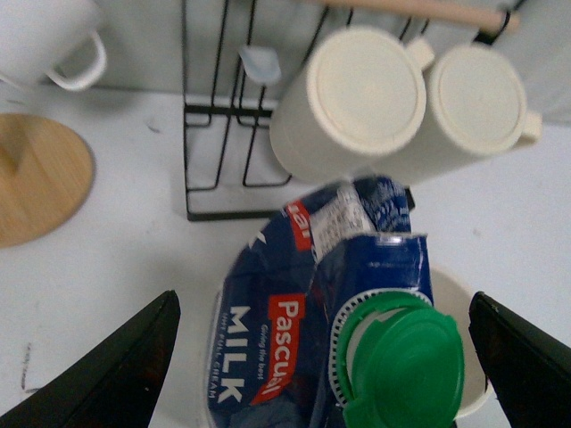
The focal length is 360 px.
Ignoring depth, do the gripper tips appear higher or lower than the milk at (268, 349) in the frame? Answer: In the frame, the gripper tips appear higher than the milk at (268, 349).
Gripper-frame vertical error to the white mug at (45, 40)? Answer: It's 5.7 centimeters up.
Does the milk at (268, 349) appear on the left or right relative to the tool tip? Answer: I'd say left.
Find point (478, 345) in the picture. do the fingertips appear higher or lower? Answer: In the picture, the fingertips appear higher than point (478, 345).
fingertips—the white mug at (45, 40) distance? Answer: I estimate 21.1 centimeters.
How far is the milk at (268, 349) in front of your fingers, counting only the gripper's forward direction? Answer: Approximately 1.8 centimeters.
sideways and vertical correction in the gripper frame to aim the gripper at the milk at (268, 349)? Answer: Go 1.5 centimeters left and 4.5 centimeters down.
